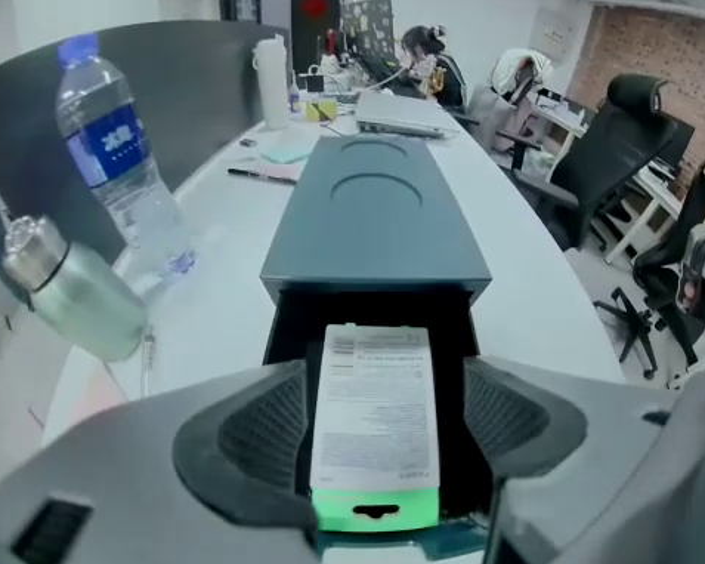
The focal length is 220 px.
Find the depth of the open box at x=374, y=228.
158 mm
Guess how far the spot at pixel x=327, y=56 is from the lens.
718 mm
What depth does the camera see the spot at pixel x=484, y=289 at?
137 mm
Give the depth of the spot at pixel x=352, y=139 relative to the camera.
258 mm
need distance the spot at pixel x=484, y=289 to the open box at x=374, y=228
89 mm
